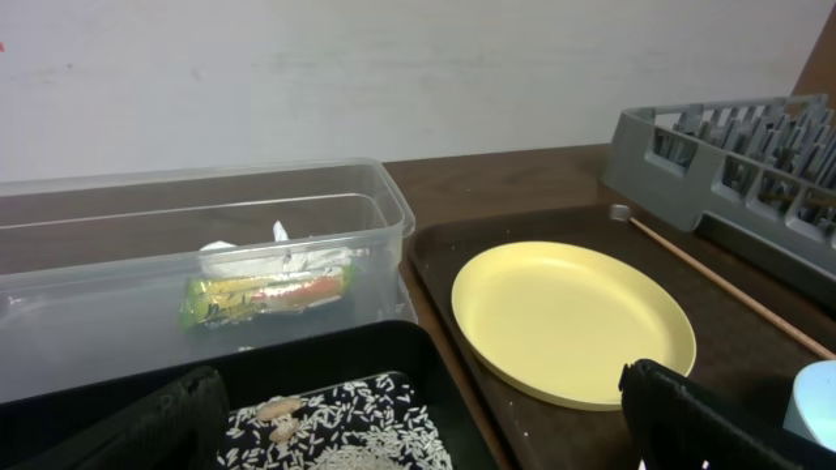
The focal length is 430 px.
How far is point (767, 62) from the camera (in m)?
0.77
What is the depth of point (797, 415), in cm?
23.1
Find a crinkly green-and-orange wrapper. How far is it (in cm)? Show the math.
Pixel: (225, 300)
Endpoints: (183, 304), (347, 289)
Span in pixels = sqrt((347 - 183)^2 + (304 - 289)^2) = 165 px
Actual span: about 9.8 cm
Distance from the camera = focal length * actual span / span in pixels = 430 * 9.8 / 165 = 25.5 cm
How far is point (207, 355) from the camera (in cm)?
27.3
